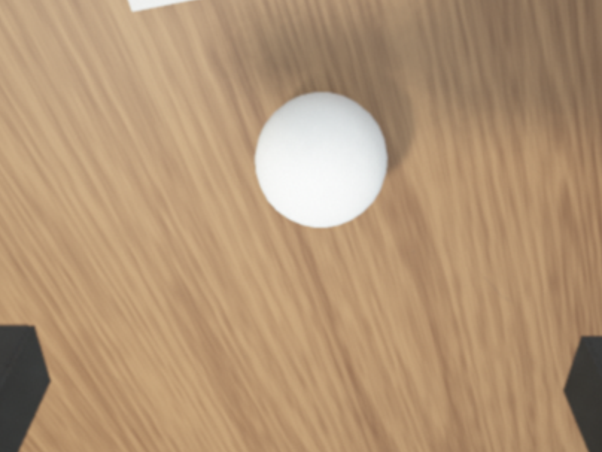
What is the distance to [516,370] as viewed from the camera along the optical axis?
27.3 cm

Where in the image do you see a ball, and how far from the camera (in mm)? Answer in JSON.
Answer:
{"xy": [321, 160], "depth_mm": 187}

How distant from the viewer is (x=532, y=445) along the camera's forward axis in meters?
0.30

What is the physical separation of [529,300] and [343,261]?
75mm

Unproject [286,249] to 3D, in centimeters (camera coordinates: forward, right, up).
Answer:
(24.6, -0.5, -0.9)

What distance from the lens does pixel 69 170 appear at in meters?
0.23

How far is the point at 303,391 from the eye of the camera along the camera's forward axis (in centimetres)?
28.1

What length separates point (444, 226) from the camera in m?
0.24

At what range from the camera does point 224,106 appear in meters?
0.22

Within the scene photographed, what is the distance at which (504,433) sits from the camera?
292 mm

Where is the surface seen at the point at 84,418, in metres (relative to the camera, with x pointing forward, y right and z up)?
(0.291, -0.096, -0.086)

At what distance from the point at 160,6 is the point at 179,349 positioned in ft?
0.43

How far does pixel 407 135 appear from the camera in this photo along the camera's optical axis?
8.81 inches
